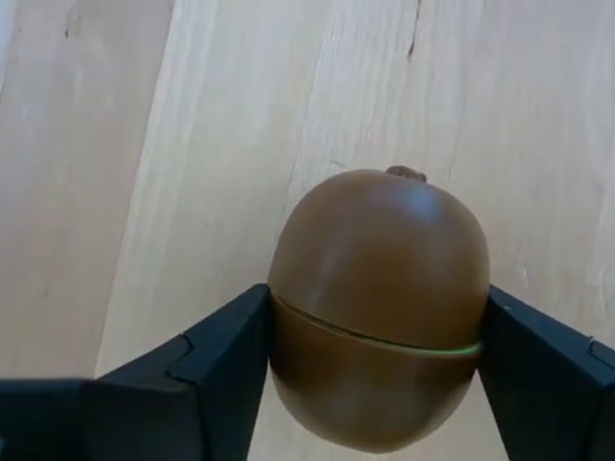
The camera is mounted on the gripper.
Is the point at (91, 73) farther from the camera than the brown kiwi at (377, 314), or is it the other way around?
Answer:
The point at (91, 73).
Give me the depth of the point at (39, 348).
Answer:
12.8 cm.
